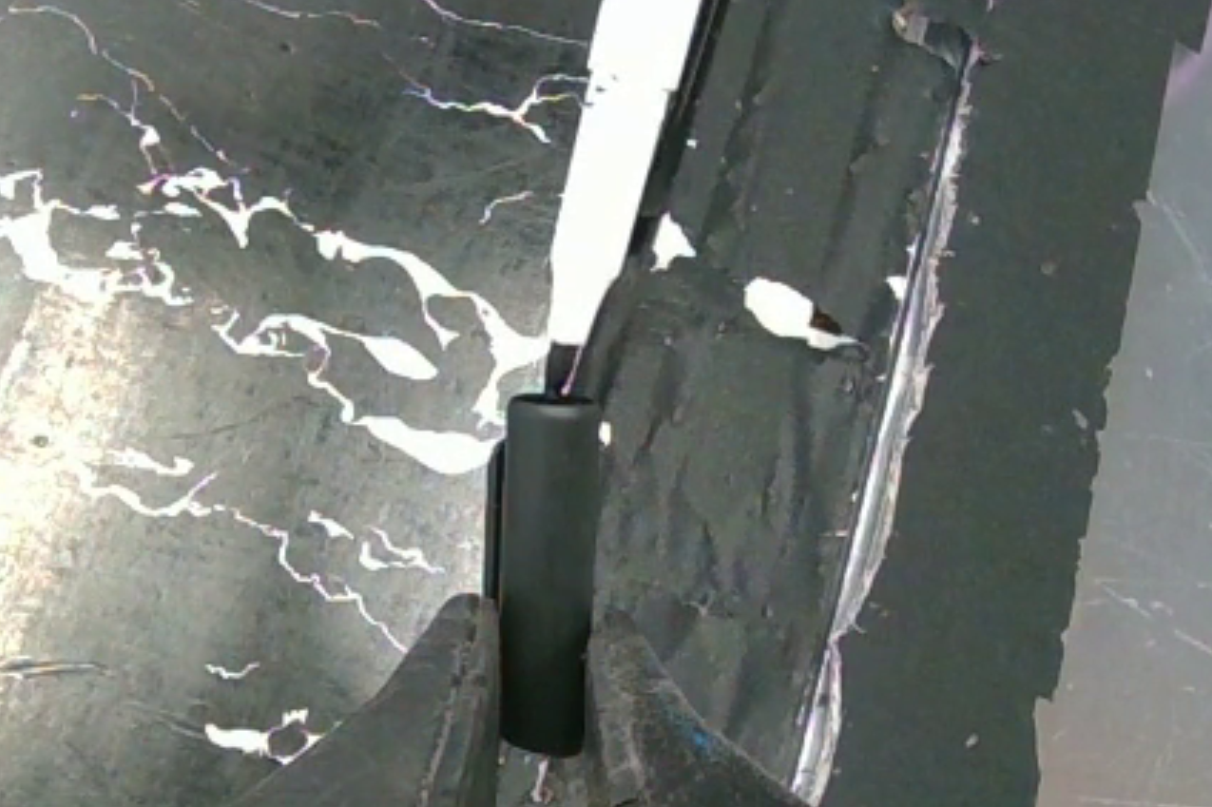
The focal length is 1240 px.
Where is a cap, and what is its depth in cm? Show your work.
Position in the image: (543, 571)
Edge pixels: (532, 750), (550, 394)
Size in the image = √((550 - 532)² + (750 - 394)²) = 356 px
Actual size ≈ 4.1 cm
Distance from the camera = focal length × actual size / size in the image = 1240 × 4.1 / 356 = 14.3 cm
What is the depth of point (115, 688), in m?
0.224
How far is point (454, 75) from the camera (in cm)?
26.4
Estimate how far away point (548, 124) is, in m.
0.268
